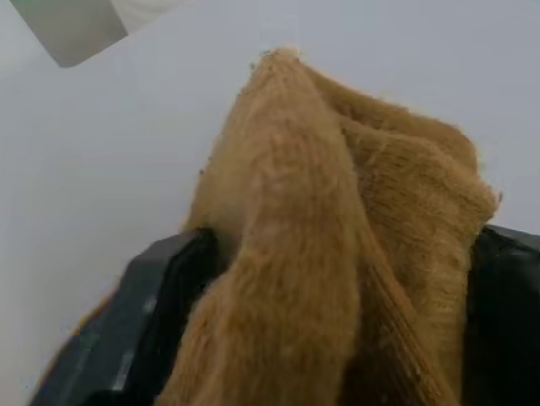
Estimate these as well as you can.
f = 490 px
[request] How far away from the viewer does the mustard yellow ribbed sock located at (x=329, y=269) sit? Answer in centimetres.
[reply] 5.8 centimetres
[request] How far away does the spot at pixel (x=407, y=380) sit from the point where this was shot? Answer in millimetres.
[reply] 61 millimetres
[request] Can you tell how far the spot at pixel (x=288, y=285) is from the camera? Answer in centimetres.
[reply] 5.7 centimetres
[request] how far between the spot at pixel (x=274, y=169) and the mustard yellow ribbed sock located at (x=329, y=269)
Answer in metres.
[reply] 0.016 metres
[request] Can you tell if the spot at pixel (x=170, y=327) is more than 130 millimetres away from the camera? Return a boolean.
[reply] false
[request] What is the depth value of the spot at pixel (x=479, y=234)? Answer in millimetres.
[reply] 87 millimetres
